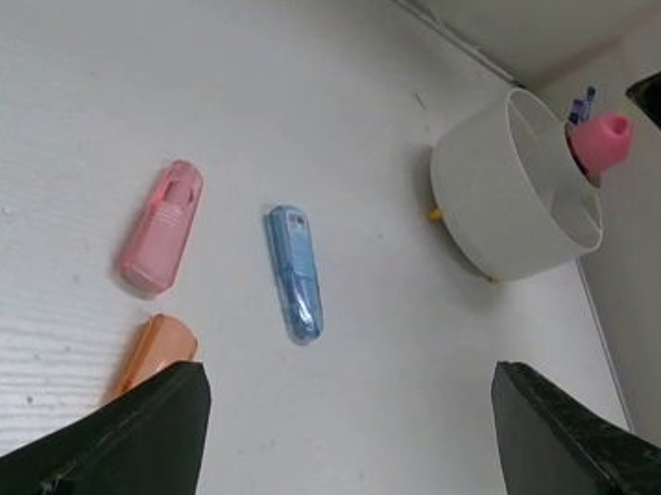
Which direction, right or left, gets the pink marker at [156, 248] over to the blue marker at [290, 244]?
right

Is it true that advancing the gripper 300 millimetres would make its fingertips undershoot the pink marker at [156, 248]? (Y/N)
N

